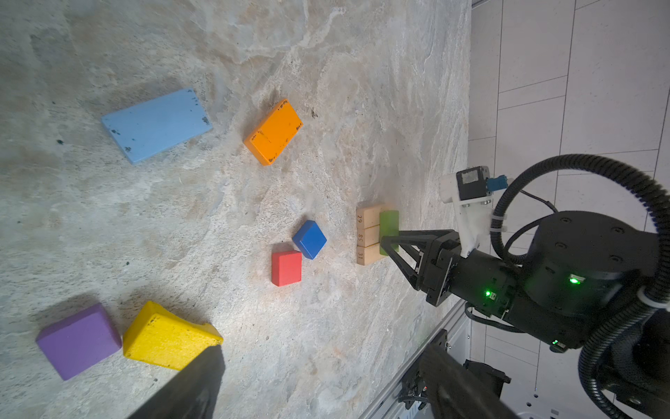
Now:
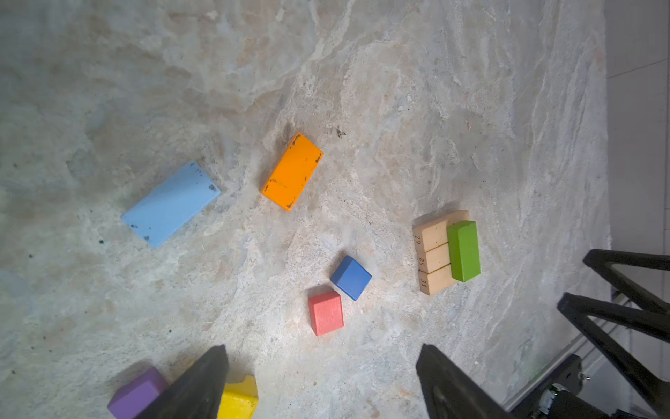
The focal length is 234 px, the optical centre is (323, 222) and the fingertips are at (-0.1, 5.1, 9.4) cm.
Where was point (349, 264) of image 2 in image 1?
[310, 226]
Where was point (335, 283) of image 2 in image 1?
[296, 242]
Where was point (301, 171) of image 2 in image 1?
[284, 133]
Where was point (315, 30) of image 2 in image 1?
[305, 23]
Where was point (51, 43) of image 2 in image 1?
out of view
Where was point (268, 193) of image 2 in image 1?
[254, 143]
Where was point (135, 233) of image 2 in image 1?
[112, 142]
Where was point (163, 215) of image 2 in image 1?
[150, 131]
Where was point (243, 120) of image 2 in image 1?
[237, 71]
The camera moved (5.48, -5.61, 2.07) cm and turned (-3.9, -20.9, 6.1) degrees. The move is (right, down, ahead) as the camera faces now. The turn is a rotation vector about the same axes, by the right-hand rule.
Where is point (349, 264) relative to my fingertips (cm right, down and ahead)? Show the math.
In image 1: (310, 226)
Lens distortion: small
Corrected for the turn = (310, 226) rotated by (3.9, 20.9, -6.1) degrees = (397, 206)
Shift in y = 206 − 264 = -58 px
Pixels from centre = 206 − 222 = -16 px
Depth = (focal length × move down − pixels from centre × move ahead) / shift = (234 × (-5.61) − (-16) × 2.07) / (-58) = (-1312.74 − (-33.12)) / (-58) = -1279.62 / (-58) = 22.1 cm
Right of the camera ≈ 2.5 cm
Down from the camera ≈ 3.7 cm
From the fingertips = (right, down, depth) − fingertips = (2.5, 3.7, 22.1) − (-0.1, 5.1, 9.4) = (2.6, -1.4, 12.7) cm
If I closed now, would that point be between the fingertips? no
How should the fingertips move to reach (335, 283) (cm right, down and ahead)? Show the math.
In image 1: (296, 242)
Lens distortion: small
Corrected for the turn = (296, 242) rotated by (3.9, 20.9, -6.1) degrees = (384, 224)
Shift in y = 224 − 283 = -59 px
Pixels from centre = 224 − 222 = 2 px
Depth = (focal length × move down − pixels from centre × move ahead) / shift = (234 × (-5.61) − 2 × 2.07) / (-59) = (-1312.74 − 4.14) / (-59) = -1316.88 / (-59) = 22.3 cm
Right of the camera ≈ 1.2 cm
Down from the camera ≈ 5.4 cm
From the fingertips = (right, down, depth) − fingertips = (1.2, 5.4, 22.3) − (-0.1, 5.1, 9.4) = (1.3, 0.3, 12.9) cm
If I closed now, would that point be between the fingertips? no
